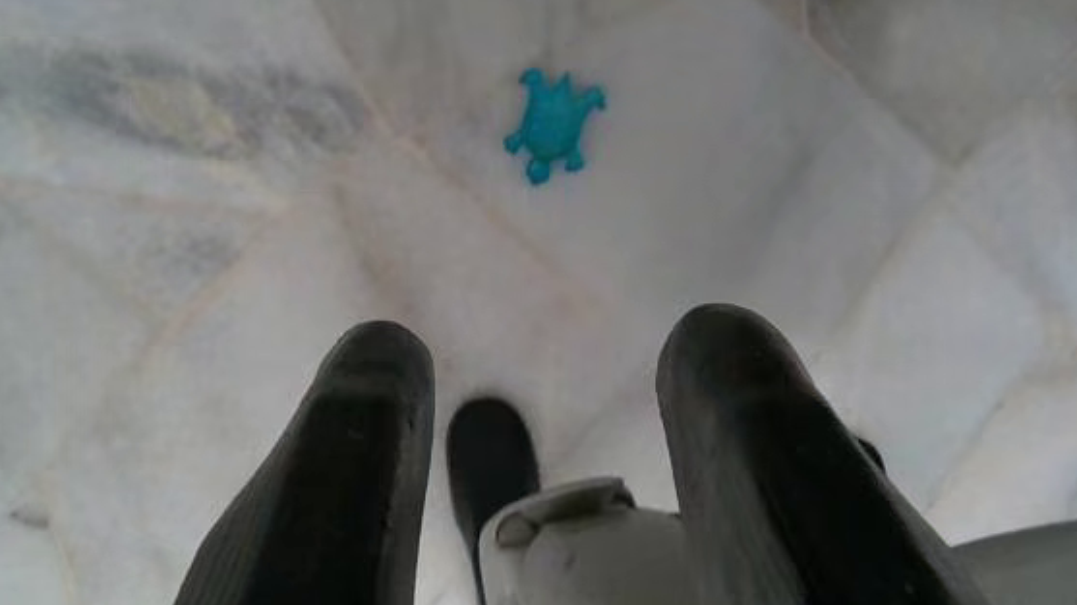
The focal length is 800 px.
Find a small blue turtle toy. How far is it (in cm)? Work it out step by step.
Position in the image: (550, 124)
Edge pixels: (540, 184), (567, 75)
Span in the image = √((567 - 540)² + (184 - 75)²) = 112 px
Actual span ≈ 9.1 cm
Distance = focal length × actual span / span in the image = 800 × 9.1 / 112 = 65.0 cm
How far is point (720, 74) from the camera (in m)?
0.667
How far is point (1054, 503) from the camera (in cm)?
66.7
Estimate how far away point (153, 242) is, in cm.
64.4
